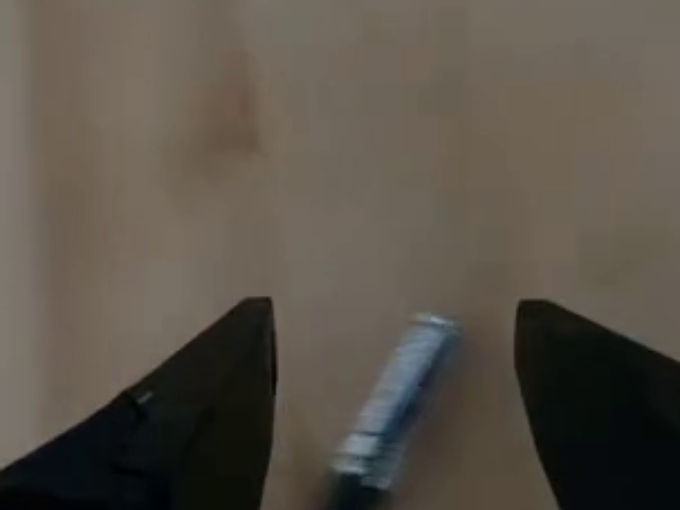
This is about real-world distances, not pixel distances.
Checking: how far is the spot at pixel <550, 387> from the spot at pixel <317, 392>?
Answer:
52 mm
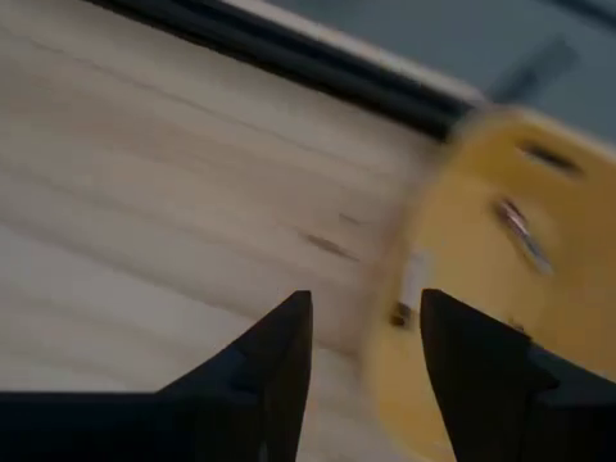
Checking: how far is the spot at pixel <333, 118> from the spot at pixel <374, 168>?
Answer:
37 mm
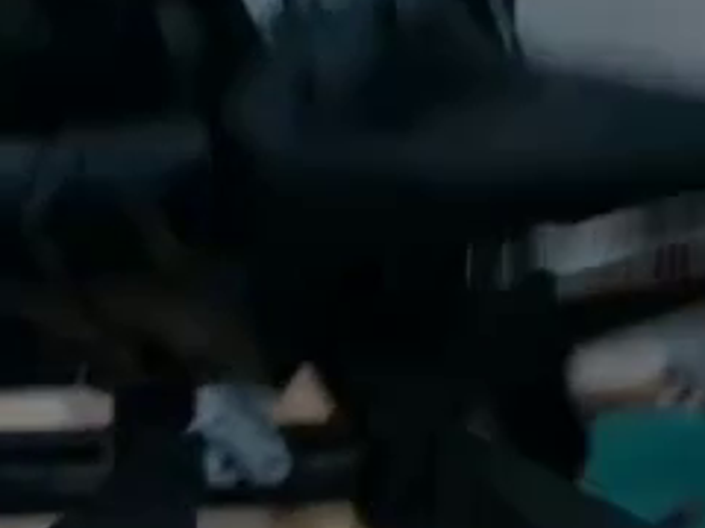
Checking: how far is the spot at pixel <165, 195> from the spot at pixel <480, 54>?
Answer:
60 mm
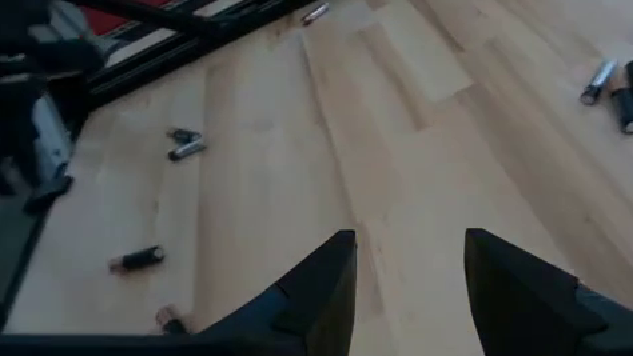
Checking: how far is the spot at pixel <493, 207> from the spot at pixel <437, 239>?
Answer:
43 mm
